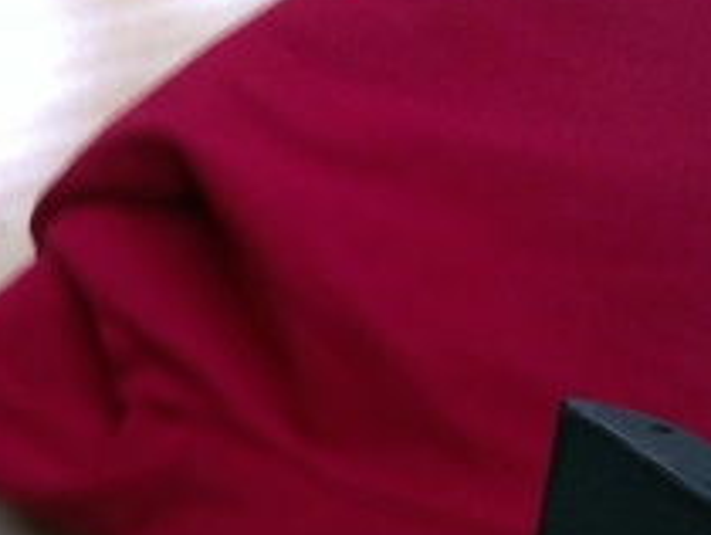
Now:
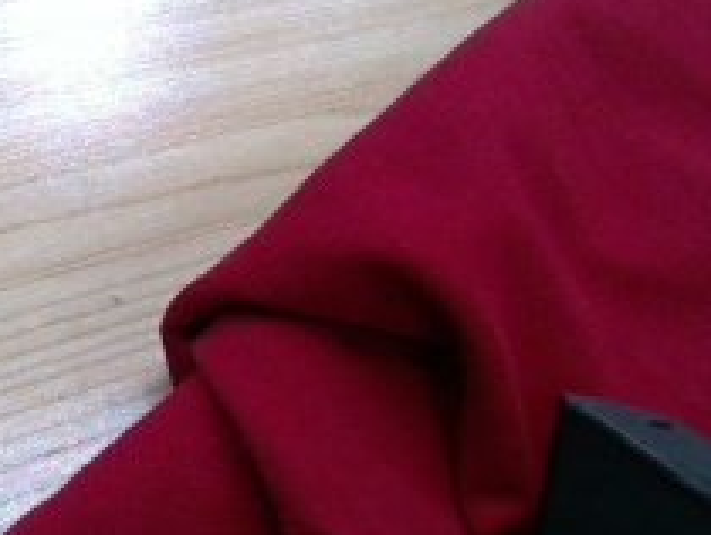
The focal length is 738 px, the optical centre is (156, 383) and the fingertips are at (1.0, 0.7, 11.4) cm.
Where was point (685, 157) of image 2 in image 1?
[344, 100]
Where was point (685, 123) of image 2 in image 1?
[344, 82]
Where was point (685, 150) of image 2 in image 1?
[344, 97]
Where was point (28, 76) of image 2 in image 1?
out of view
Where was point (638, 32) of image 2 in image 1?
[314, 37]
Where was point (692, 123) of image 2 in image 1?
[350, 82]
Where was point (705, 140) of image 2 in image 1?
[361, 90]
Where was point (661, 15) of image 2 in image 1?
[328, 27]
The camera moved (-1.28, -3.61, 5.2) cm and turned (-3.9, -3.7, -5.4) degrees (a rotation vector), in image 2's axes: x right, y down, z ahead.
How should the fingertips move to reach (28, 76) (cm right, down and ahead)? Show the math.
Match in image 1: out of view, so can't triangulate
Depth by eye: about 14.9 cm
Right of the camera = (x - centre x) * depth / focal length = (28 - 156) * 14.9 / 738 = -2.6 cm
Down from the camera = (y - centre y) * depth / focal length = (76 - 383) * 14.9 / 738 = -6.2 cm
Offset = (right, down, depth) - fingertips = (-2.6, -6.2, 14.9) - (1.0, 0.7, 11.4) = (-3.6, -6.9, 3.5) cm
If I closed now, would that point be between the fingertips? no
